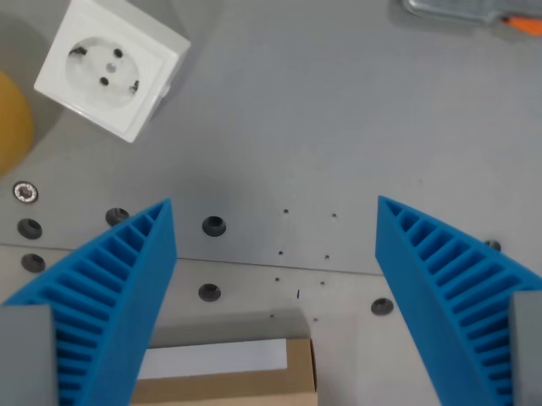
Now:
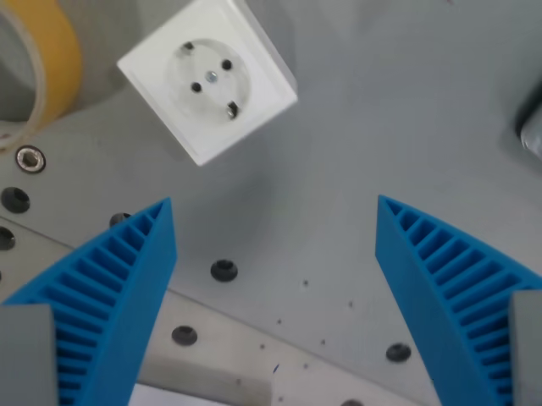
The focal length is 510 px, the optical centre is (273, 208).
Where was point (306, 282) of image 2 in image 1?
[286, 210]
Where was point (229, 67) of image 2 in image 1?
[120, 54]
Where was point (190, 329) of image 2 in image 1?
[213, 285]
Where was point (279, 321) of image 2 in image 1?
[280, 253]
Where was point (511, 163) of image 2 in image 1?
[411, 33]
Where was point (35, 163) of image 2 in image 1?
[30, 194]
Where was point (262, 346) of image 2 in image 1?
[277, 279]
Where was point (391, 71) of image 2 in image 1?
out of view
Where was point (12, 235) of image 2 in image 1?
[41, 258]
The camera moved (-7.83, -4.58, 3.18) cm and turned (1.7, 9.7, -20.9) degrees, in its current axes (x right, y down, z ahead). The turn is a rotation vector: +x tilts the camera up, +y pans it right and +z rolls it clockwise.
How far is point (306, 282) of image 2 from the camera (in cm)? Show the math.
Match in image 1: (286, 210)
Lens distortion: small
With the camera's turn undone = (286, 210) rotated by (-1.7, -9.7, 20.9) degrees = (197, 214)
Parallax in x = 197 - 306 = -109 px
Pixels from centre = 197 - 273 = -76 px
Depth = (focal length * move right - pixels from centre * move ahead) / parallax = (510 * (-7.83) - (-76) * 3.18) / (-109) = (-3993.3 - (-241.68)) / (-109) = -3751.62 / (-109) = 34.4 cm
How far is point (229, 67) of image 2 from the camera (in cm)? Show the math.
Match in image 1: (120, 54)
Lens distortion: small
With the camera's turn undone = (120, 54) rotated by (-1.7, -9.7, 20.9) degrees = (92, -1)
Parallax in x = 92 - 229 = -137 px
Pixels from centre = 92 - 273 = -181 px
Depth = (focal length * move right - pixels from centre * move ahead) / parallax = (510 * (-7.83) - (-181) * 3.18) / (-137) = (-3993.3 - (-575.58)) / (-137) = -3417.72 / (-137) = 24.9 cm
